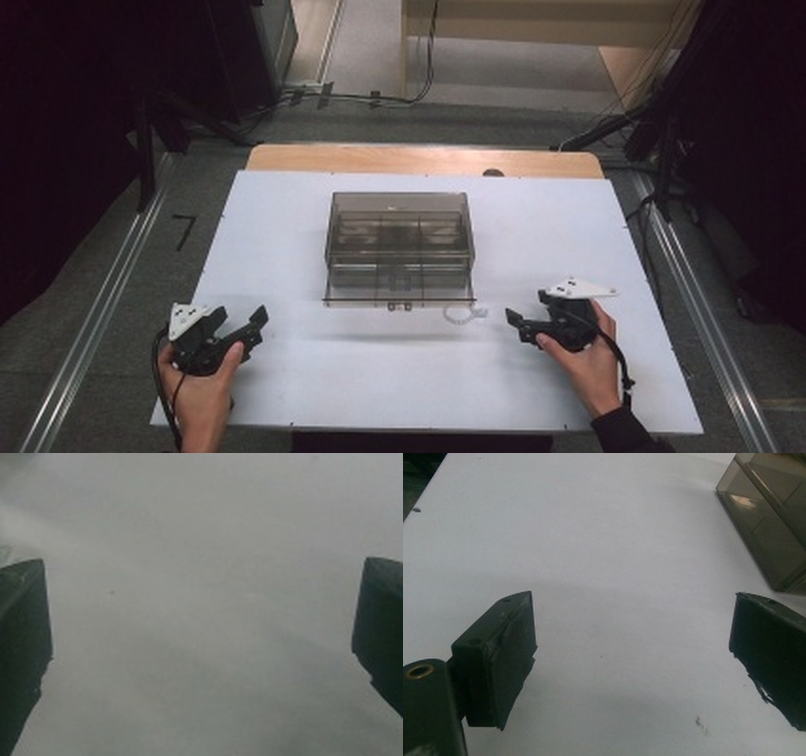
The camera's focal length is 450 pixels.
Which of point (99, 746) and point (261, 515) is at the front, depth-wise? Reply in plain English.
Should be point (99, 746).
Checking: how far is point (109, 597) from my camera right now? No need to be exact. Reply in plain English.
Around 132 millimetres.
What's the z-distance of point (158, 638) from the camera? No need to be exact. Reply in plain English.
It's 126 millimetres away.
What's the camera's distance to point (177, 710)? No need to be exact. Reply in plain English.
Roughly 118 millimetres.
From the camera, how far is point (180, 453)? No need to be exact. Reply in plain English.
157 millimetres from the camera.
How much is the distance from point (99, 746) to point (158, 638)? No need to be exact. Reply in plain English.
roughly 33 millimetres
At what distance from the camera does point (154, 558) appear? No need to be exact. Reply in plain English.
Approximately 138 millimetres.
